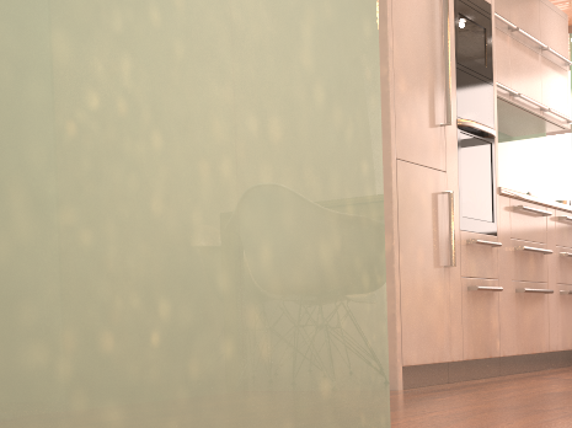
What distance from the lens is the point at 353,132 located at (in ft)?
6.94

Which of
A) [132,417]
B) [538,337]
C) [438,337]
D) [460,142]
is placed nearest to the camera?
[132,417]

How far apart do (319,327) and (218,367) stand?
329 mm

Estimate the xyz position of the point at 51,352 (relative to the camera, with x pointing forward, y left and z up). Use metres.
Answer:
(1.34, 0.29, -0.17)

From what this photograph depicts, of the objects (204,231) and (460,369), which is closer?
(204,231)

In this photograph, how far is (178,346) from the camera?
1570 millimetres

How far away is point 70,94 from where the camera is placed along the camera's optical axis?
1.42 meters

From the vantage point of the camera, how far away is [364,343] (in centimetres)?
208

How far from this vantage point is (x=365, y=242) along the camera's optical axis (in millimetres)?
2123

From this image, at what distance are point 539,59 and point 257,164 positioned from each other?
218 inches

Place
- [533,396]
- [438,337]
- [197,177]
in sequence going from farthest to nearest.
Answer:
[438,337]
[533,396]
[197,177]

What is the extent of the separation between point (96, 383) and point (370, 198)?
0.89 metres

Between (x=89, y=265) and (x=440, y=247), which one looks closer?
(x=89, y=265)

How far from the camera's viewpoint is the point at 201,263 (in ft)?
5.38

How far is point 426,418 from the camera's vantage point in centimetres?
281

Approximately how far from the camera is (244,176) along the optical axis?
1.77m

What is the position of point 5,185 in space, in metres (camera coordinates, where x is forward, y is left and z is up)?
(1.30, 0.34, 0.04)

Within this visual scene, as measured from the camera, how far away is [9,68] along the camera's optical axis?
1331mm

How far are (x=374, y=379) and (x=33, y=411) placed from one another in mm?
950

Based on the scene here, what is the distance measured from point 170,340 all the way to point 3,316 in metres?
0.33

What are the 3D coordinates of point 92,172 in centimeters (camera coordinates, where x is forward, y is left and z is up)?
(144, 25, 5)

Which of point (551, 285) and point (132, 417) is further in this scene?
point (551, 285)

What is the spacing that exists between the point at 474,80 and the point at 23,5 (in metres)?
3.95
